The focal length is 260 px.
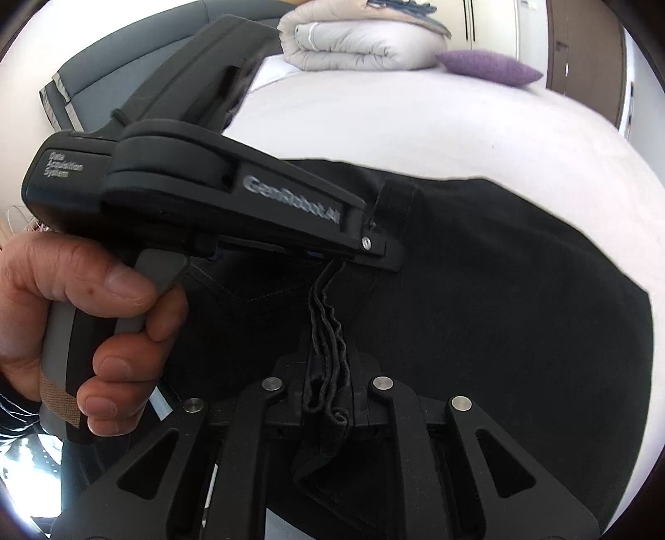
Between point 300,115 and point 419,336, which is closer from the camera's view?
point 419,336

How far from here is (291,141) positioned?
1.101ft

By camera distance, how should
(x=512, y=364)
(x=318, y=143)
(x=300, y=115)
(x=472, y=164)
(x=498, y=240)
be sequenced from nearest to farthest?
(x=512, y=364) → (x=498, y=240) → (x=472, y=164) → (x=318, y=143) → (x=300, y=115)

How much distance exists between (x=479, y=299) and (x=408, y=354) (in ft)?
0.165

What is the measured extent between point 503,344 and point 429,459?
0.308ft

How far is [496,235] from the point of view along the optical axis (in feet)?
0.458

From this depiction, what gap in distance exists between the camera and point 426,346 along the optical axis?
12.0 cm

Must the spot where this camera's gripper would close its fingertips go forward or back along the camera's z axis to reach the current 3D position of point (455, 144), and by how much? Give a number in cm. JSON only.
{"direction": "forward", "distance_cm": 13.4}

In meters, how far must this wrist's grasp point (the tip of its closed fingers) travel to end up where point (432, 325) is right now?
0.055

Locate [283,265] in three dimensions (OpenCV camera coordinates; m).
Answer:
(-0.030, -0.007, 0.175)

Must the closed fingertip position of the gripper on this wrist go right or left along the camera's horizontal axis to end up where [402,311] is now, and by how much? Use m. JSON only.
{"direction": "right", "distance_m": 0.040}

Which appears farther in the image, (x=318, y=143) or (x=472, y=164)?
(x=318, y=143)

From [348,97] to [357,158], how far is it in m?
0.284

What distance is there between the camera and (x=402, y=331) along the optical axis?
0.421ft

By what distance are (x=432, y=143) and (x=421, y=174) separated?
81 mm

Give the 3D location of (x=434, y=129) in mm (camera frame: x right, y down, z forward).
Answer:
(150, -203, 296)

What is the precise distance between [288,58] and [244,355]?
1.189 meters

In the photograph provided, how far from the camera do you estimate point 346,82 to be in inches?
21.09

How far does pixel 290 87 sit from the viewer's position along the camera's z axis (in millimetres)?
605

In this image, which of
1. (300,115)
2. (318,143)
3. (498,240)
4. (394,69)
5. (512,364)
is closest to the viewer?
(512,364)

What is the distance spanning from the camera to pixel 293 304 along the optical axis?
0.157 meters

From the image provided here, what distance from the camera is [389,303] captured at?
0.140 meters

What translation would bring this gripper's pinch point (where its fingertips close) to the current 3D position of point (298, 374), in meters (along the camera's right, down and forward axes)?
(-0.012, 0.000, -0.041)

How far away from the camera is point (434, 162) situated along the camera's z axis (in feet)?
0.794

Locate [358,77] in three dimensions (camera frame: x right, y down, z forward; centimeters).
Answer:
(8.7, -54.1, 55.2)

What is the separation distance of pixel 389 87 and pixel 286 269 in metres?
0.533
